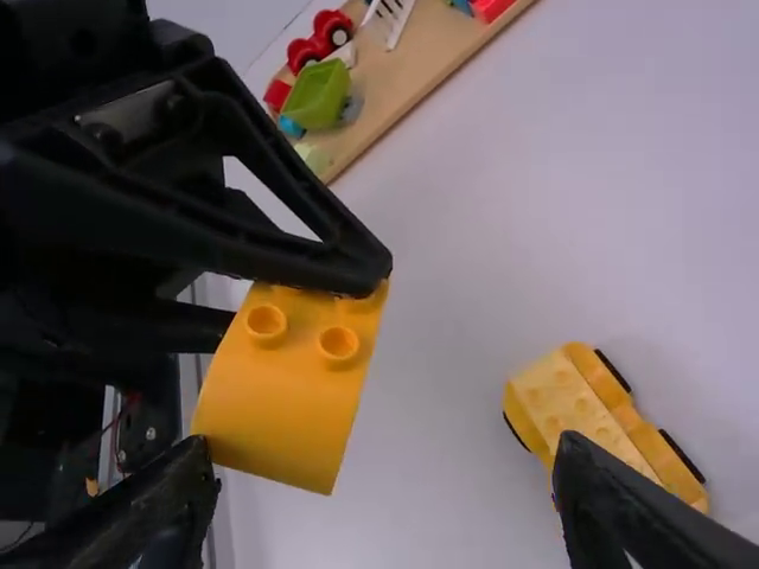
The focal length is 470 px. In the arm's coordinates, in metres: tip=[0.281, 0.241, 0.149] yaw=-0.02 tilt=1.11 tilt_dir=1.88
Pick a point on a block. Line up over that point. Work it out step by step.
Block: at (291, 373)
Spot straight below the gripper: (595, 524)
Error right in the picture ≈ -0.010 m
Error up in the picture ≈ 0.016 m
Picture right, in the arm's axes = (cos(yaw), sin(yaw)) = (cos(-0.02), sin(-0.02)) = (1.000, -0.020)
Picture up, in the arm's axes = (-sin(yaw), cos(yaw)) = (0.020, 1.000)
Move = error right × picture right + error up × picture up = -0.010 × (1.000, -0.020) + 0.016 × (0.020, 1.000) = (-0.010, 0.016) m
New position = tip + move = (0.281, 0.241) + (-0.010, 0.016) = (0.271, 0.257) m
Length of the move = √((-0.010)² + 0.016²) = 0.019 m
Lined up to begin with (within 0.02 m)? 0.019 < 0.02, so yes
